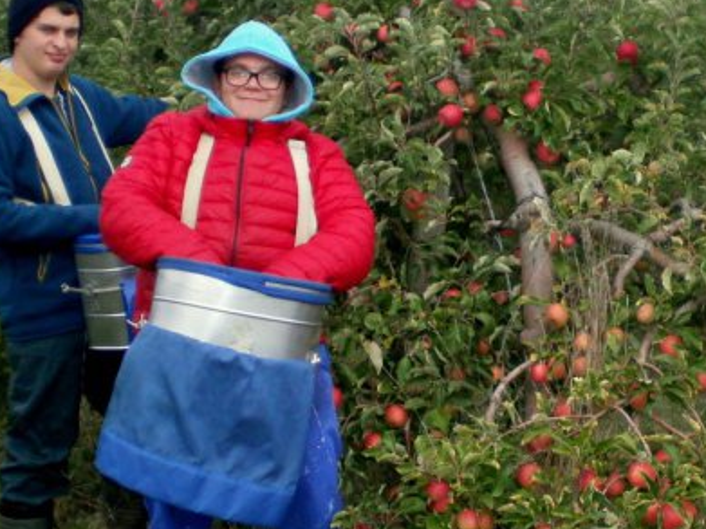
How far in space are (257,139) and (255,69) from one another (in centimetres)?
17

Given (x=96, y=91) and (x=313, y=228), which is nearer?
(x=313, y=228)

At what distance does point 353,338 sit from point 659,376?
0.75 metres

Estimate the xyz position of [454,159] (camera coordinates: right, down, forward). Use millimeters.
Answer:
(272, -282, 3791)

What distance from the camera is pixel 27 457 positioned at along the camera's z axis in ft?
12.6

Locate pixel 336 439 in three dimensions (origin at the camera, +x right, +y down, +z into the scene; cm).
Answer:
(-4, 40, 324)

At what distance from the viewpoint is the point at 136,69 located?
4.83 metres

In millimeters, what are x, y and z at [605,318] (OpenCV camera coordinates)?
(596, 128, 3305)

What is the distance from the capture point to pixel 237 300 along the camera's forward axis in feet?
9.83

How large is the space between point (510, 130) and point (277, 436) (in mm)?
1215

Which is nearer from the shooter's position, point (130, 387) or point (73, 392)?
point (130, 387)

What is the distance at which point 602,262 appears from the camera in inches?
134

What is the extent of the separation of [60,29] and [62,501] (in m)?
1.65

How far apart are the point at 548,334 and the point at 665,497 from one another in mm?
568

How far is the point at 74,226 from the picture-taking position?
3.63 metres

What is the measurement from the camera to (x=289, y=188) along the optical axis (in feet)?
10.8

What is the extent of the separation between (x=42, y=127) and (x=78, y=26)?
0.98ft

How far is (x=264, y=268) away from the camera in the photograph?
128 inches

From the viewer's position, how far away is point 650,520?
2953mm

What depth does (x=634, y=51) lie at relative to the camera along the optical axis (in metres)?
3.79
